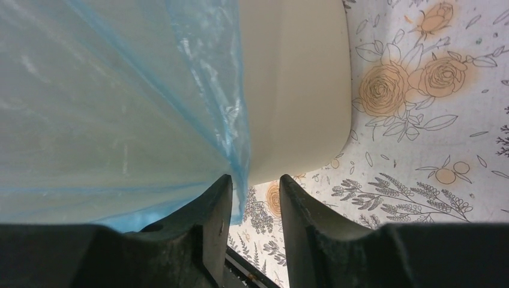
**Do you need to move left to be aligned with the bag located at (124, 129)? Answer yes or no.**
Yes

